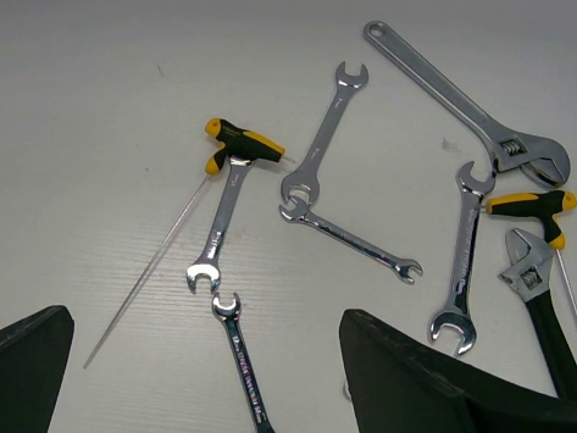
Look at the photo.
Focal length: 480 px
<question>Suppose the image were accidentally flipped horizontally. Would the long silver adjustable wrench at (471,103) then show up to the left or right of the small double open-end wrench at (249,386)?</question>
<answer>left</answer>
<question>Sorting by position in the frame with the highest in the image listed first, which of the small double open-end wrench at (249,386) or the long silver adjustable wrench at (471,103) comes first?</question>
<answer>the long silver adjustable wrench</answer>
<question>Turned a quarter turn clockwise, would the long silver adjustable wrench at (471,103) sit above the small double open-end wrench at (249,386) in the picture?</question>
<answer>no</answer>
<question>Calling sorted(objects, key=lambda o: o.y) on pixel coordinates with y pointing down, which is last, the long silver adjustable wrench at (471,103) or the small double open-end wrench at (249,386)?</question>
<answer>the small double open-end wrench</answer>
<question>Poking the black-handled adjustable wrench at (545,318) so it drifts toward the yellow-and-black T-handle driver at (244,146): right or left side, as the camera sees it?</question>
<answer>right</answer>
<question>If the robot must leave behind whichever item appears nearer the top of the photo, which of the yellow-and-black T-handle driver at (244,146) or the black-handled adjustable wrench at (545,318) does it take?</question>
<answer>the black-handled adjustable wrench</answer>
